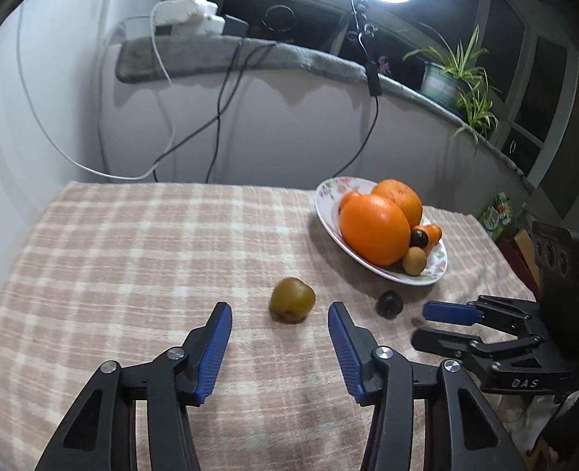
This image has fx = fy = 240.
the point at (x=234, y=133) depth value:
15.6 inches
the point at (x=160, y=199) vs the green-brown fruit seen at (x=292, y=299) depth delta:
2.9 inches
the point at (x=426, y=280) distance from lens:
8.0 inches
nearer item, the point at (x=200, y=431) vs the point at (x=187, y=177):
The point at (x=200, y=431)
